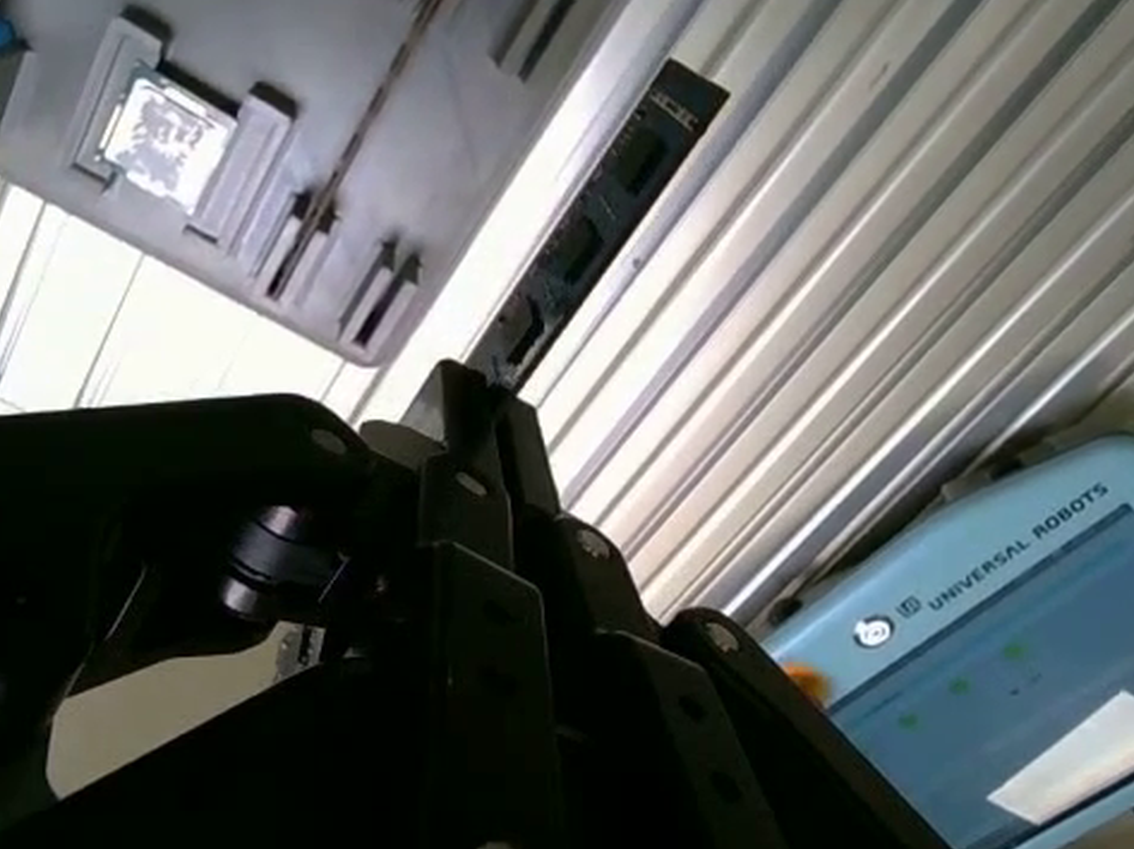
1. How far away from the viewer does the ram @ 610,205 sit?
Depth: 14.4 cm.
